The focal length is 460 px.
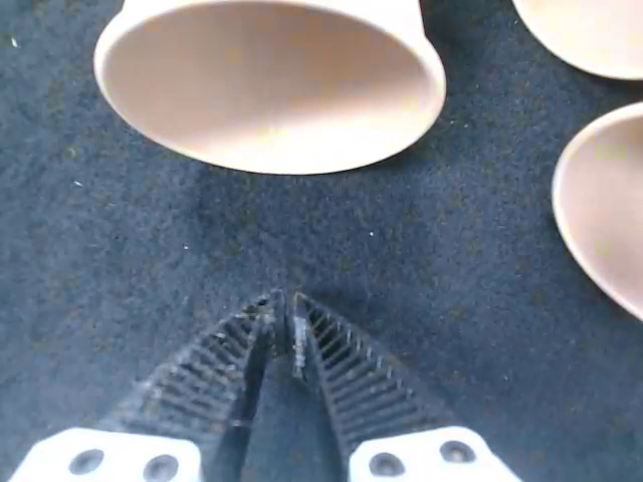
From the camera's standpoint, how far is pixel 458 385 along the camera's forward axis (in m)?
0.13

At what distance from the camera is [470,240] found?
0.461 feet

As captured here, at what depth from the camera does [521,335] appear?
135mm

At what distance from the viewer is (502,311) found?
5.38 inches

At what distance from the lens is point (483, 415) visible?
0.13 metres

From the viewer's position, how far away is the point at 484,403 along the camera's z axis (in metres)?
0.13
